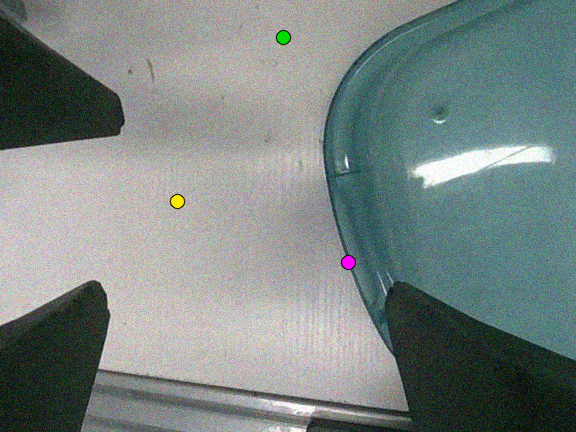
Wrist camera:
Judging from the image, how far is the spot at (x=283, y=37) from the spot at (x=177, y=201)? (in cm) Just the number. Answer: 13.5
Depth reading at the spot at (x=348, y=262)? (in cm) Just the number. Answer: 33.0
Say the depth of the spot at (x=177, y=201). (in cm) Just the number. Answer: 34.7
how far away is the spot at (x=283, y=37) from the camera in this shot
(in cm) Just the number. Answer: 32.3
